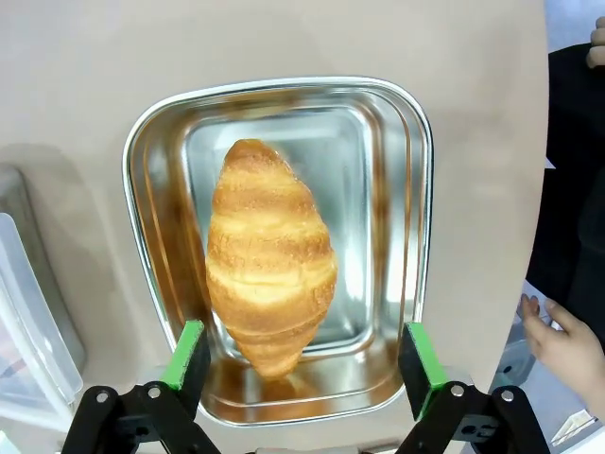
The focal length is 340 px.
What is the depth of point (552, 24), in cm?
91.9
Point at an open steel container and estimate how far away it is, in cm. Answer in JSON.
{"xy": [397, 189], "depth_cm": 16.1}
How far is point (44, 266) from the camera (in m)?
0.184
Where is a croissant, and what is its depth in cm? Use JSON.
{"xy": [269, 256], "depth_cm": 15.3}
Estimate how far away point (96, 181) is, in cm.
17.6
